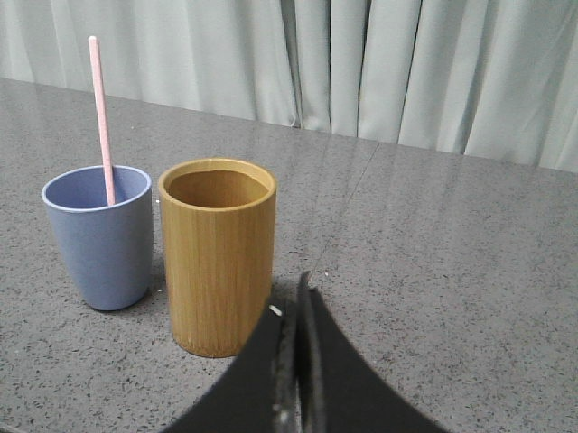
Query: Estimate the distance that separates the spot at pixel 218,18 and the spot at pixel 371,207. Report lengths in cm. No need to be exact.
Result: The vector from the spot at pixel 218,18 to the spot at pixel 371,207 has a length of 45 cm.
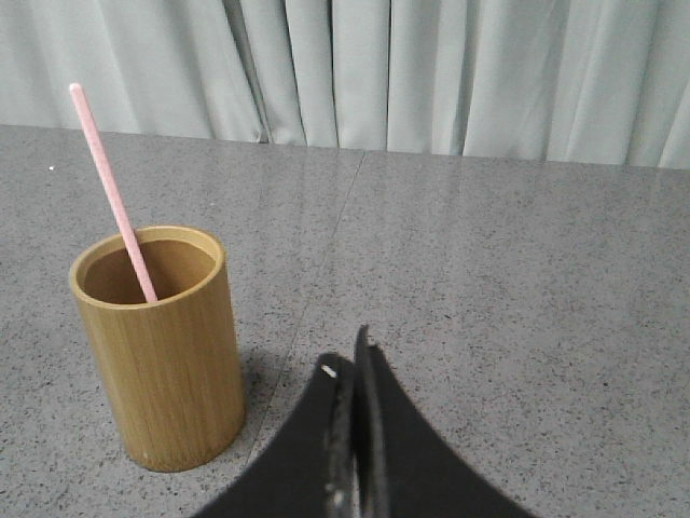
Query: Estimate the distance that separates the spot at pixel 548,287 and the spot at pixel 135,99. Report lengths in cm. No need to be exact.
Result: The vector from the spot at pixel 548,287 to the spot at pixel 135,99 has a length of 64 cm.
